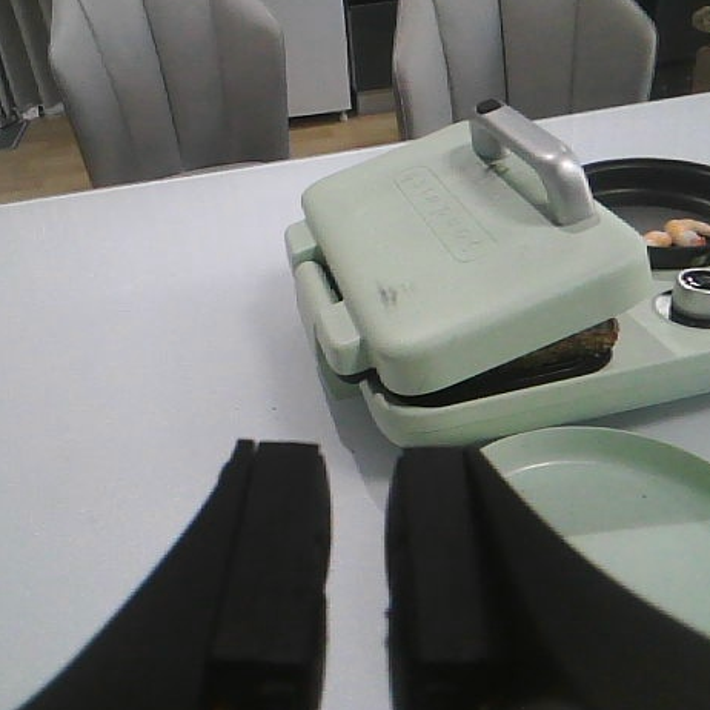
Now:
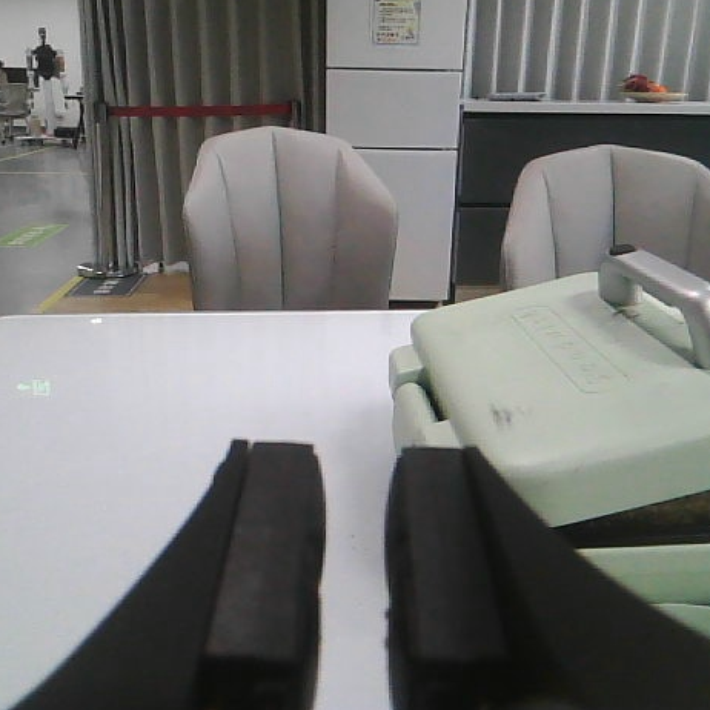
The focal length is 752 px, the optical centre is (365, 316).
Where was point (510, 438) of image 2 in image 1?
[396, 317]
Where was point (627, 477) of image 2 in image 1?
[497, 339]
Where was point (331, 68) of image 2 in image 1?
out of view
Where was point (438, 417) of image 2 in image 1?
[336, 294]
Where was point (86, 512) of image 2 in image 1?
[21, 425]
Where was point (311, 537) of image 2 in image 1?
on the gripper
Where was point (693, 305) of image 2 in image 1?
[549, 167]
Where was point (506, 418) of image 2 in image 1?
[392, 298]
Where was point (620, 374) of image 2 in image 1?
[489, 238]
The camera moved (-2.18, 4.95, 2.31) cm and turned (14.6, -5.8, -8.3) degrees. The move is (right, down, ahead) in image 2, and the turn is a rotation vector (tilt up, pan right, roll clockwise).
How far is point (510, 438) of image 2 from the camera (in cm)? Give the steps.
In image 1: (396, 317)
Lens distortion: small
Corrected for the turn = (396, 317) rotated by (-14.6, 5.8, 8.3) degrees = (461, 524)
Shift in y = 524 − 438 = 86 px
Pixels from centre = 524 − 316 = 208 px
Depth = (focal length × move down − pixels from centre × move ahead) ÷ shift = (752 × 4.95 − 208 × 2.31) ÷ 86 = (3722.4 − 480.48) ÷ 86 = 3241.92 ÷ 86 = 37.7 cm
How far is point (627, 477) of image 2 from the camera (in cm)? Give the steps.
In image 1: (497, 339)
Lens distortion: small
Corrected for the turn = (497, 339) rotated by (-14.6, 5.8, 8.3) degrees = (566, 566)
Shift in y = 566 − 477 = 89 px
Pixels from centre = 566 − 316 = 250 px
Depth = (focal length × move down − pixels from centre × move ahead) ÷ shift = (752 × 4.95 − 250 × 2.31) ÷ 89 = (3722.4 − 577.5) ÷ 89 = 3144.9 ÷ 89 = 35.3 cm
